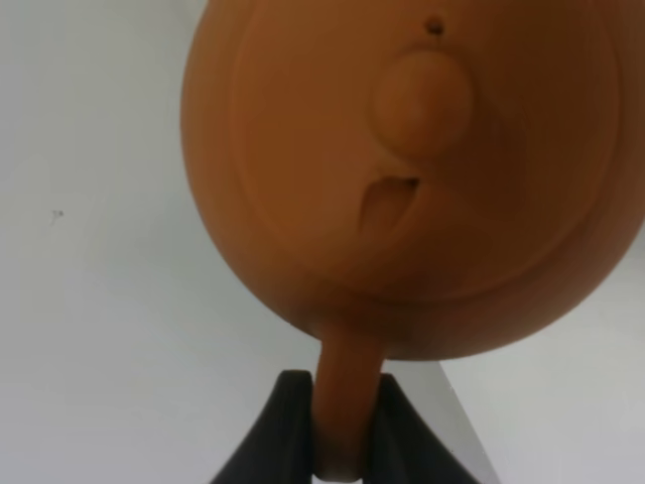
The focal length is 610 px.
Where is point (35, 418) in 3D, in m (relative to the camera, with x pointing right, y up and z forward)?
(-0.153, -0.096, 0.332)

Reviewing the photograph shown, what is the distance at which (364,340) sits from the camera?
0.313 feet

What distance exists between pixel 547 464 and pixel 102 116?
295mm

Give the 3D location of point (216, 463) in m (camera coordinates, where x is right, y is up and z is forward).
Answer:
(-0.060, -0.128, 0.351)

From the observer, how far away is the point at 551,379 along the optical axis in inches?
10.43

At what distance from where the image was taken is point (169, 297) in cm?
34.9

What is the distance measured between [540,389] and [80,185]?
10.13 inches

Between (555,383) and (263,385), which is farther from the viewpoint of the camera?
(263,385)

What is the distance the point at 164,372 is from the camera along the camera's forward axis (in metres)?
0.345

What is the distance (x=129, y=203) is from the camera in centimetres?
34.6

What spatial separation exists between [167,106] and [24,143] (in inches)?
3.11

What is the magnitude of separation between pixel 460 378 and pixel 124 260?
0.194 meters

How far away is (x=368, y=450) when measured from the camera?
98 mm

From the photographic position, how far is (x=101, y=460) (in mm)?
338

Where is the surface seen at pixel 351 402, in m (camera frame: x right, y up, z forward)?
(0.005, -0.025, 0.096)

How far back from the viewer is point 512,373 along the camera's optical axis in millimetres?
285

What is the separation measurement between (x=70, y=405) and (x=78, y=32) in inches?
8.06

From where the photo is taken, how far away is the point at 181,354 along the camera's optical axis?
348 millimetres

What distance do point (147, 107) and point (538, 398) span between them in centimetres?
25.8
